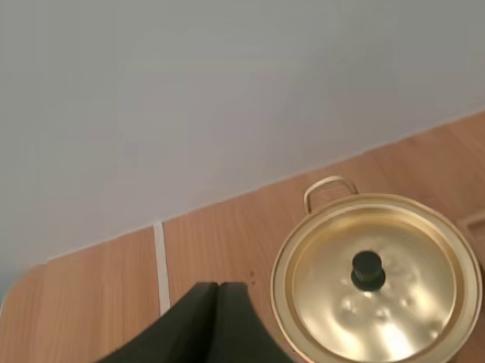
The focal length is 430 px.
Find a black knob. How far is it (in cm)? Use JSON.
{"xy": [369, 275], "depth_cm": 33.2}
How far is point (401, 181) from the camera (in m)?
0.497
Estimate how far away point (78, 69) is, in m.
0.378
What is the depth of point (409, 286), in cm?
33.9
